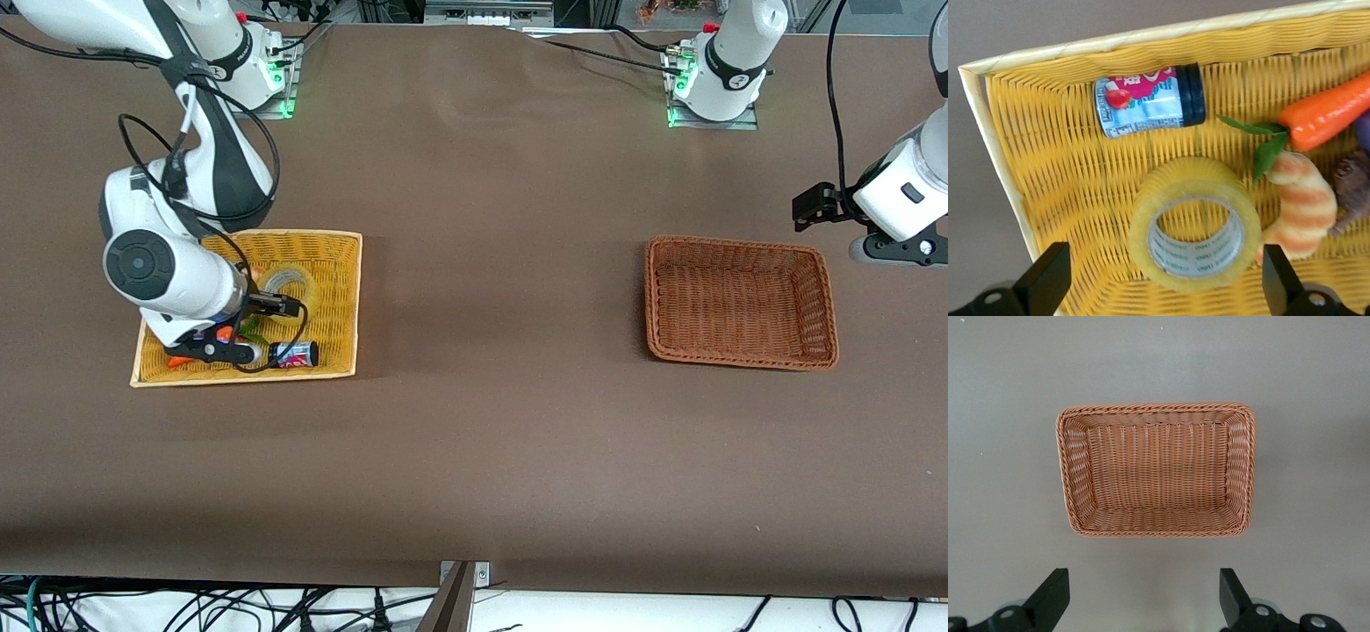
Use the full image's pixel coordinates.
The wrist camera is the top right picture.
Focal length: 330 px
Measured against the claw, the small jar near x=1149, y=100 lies left.
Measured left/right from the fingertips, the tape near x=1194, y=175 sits 15 mm right.
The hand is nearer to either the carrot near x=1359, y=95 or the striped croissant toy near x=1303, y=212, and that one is the striped croissant toy.
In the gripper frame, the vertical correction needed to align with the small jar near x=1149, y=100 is 74 mm up.
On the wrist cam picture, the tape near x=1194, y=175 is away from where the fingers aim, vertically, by 13 mm up.
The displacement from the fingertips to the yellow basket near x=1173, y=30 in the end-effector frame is 0 mm right, 118 mm up and 58 mm forward.
